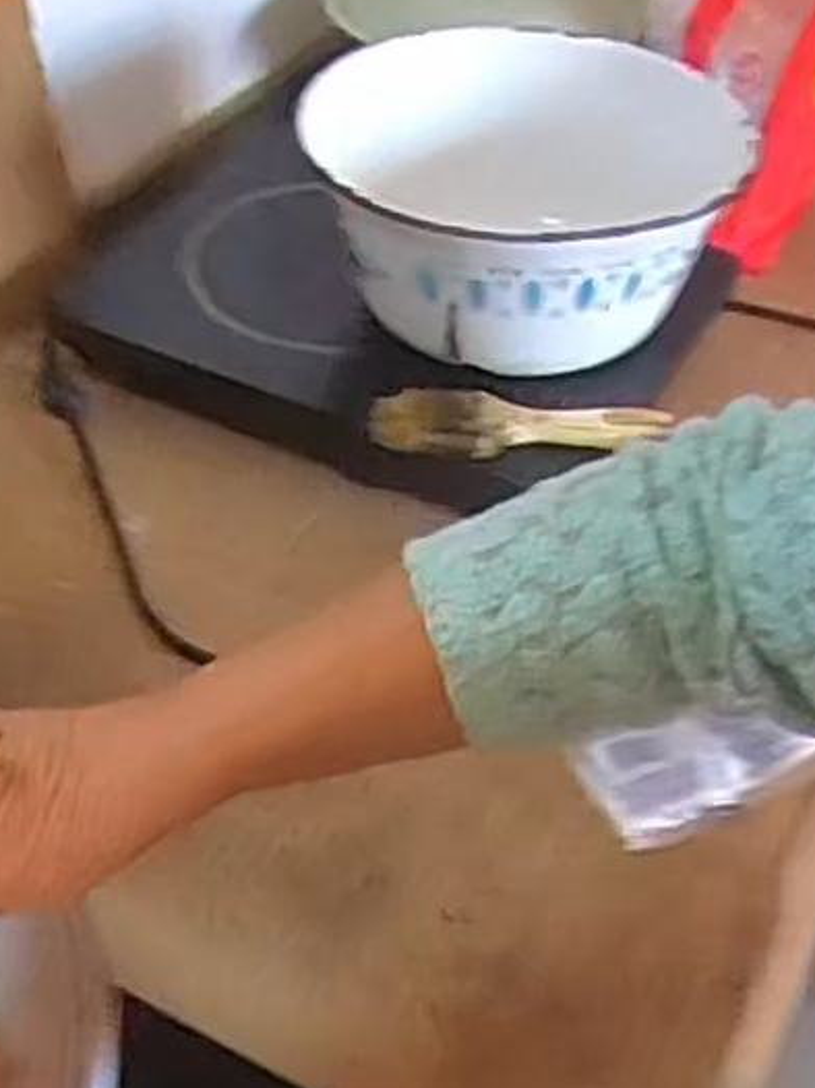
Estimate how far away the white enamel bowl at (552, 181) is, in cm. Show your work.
Edge pixels: (297, 138), (756, 138)
True size ≈ 27.4 cm
Size in pixels = 756 − 297 = 459 px
Focal length ≈ 1360 px
Depth = focal length × true size / size in pixels = 1360 × 27.4 / 459 = 81.2 cm
